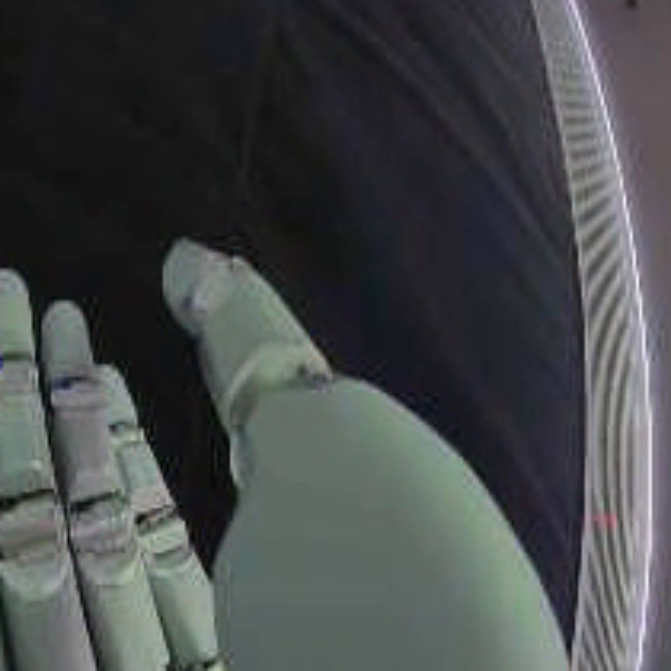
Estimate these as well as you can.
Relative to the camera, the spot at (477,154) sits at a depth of 122.3 centimetres.
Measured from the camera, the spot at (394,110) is 97.2 centimetres away.
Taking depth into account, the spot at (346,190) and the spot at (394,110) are 27.9 centimetres apart.
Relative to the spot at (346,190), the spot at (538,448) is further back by 39.4 centimetres.
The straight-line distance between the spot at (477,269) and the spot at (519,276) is 26.0 centimetres.
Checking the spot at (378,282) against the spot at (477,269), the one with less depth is the spot at (378,282).
